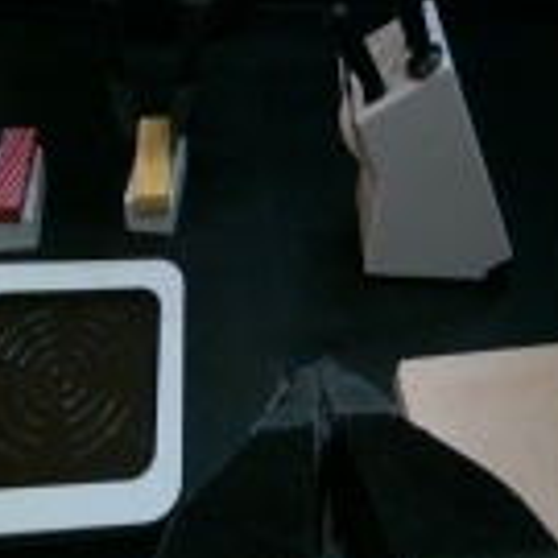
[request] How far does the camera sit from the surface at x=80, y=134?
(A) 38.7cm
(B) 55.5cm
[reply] B
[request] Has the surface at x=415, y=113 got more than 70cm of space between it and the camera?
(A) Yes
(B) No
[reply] B
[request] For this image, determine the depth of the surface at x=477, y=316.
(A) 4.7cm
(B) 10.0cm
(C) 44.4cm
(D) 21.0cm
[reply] C
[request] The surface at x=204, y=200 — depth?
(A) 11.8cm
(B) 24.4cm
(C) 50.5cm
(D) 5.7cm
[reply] C
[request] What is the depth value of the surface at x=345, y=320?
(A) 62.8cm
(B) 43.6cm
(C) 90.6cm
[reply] B
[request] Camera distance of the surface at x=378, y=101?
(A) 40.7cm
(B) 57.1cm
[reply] A
